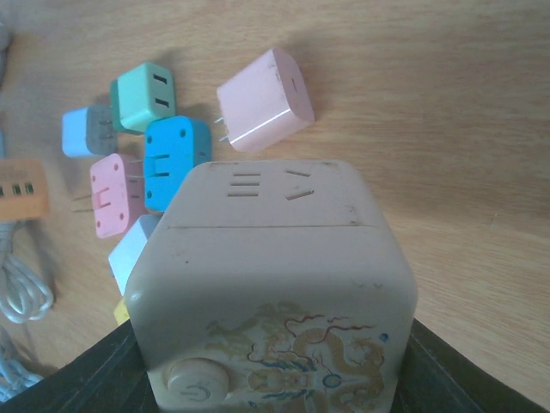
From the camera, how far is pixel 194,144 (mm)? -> around 220 millimetres
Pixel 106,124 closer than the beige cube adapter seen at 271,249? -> nope
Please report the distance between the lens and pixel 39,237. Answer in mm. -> around 389 millimetres
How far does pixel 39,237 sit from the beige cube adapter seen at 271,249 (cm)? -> around 42.2 centimetres
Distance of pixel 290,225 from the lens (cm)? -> around 7.4 centimetres
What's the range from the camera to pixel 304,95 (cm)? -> around 18.4 centimetres
